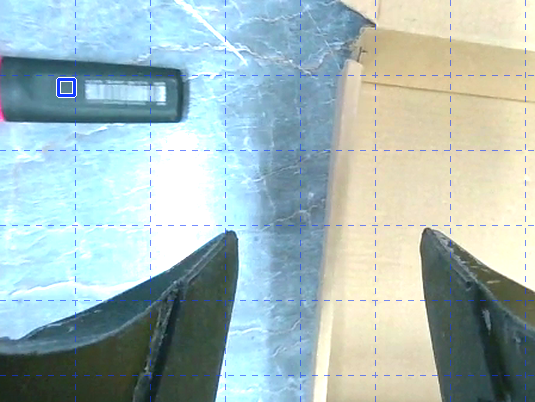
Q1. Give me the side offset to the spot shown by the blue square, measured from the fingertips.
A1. left by 11.2 centimeters

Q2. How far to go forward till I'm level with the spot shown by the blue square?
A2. about 7.6 centimeters

